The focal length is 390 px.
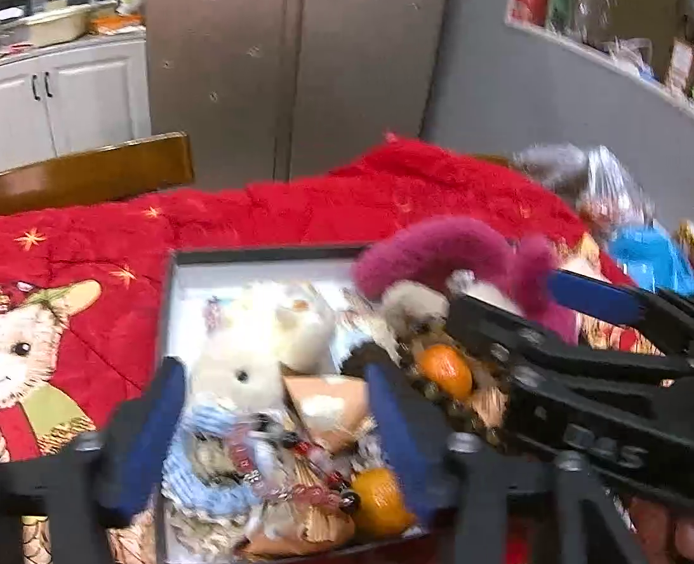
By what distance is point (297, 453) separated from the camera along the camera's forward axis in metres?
0.177

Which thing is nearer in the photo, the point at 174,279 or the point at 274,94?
the point at 174,279

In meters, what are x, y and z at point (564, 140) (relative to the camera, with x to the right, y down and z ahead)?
(0.554, -0.329, 0.810)

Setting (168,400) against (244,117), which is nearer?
(168,400)

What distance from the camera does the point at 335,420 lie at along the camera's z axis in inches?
7.40

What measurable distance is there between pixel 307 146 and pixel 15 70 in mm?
1195

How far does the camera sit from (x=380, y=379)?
0.367 ft

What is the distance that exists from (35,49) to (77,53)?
20.0cm

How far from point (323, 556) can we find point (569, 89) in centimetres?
100.2

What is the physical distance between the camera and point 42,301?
24.1cm

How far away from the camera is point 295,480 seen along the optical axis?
16.0cm

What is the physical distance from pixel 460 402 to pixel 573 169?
0.549m

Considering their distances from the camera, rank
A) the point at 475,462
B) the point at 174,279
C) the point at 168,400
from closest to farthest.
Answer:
the point at 475,462 → the point at 168,400 → the point at 174,279

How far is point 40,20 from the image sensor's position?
2.860 ft

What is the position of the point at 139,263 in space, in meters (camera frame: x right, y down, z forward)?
(-0.173, -0.015, 0.294)

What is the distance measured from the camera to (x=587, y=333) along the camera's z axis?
0.329 m

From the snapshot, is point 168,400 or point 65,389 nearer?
point 168,400

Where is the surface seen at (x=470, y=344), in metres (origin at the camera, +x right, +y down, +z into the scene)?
(0.048, 0.024, 0.145)

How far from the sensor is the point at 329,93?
108.5 centimetres

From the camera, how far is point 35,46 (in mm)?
936

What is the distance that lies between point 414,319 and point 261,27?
99.6 cm

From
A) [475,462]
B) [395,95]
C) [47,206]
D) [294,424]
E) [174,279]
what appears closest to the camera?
[475,462]

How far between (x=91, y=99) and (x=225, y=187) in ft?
2.252
